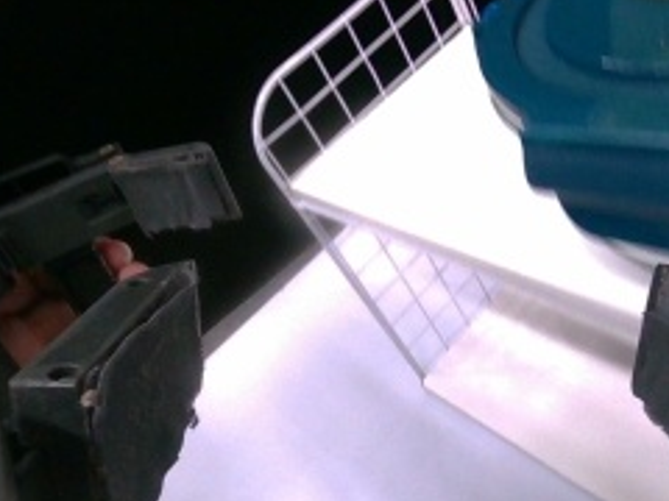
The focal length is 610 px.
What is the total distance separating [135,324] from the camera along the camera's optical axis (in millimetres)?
79

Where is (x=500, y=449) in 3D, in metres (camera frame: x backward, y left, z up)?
(-0.378, -0.106, -0.127)

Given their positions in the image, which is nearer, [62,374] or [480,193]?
[62,374]

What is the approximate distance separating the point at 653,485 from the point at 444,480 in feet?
0.411

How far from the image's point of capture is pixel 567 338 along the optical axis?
15.53 inches

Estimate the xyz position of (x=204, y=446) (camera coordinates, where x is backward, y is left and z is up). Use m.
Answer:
(-0.512, 0.109, -0.167)

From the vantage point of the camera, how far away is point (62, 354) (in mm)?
70

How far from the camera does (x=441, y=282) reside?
50.4 cm

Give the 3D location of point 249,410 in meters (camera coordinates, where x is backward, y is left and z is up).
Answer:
(-0.517, 0.072, -0.137)

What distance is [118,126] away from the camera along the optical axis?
1.068 meters

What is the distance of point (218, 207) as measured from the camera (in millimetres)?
186

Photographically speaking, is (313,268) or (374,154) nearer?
(374,154)

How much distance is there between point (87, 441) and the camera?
6.6 cm

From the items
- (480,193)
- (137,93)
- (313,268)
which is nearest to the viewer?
(480,193)

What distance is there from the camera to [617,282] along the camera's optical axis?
181 mm

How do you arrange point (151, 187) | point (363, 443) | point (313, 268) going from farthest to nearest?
point (313, 268)
point (363, 443)
point (151, 187)

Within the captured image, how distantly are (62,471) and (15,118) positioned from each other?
1.073m

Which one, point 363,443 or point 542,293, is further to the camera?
point 363,443

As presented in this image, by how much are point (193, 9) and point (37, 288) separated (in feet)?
3.122

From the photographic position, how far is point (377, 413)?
17.56 inches

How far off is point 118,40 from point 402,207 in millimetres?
911

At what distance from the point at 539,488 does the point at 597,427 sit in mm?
50

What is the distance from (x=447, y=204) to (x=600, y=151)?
0.121m
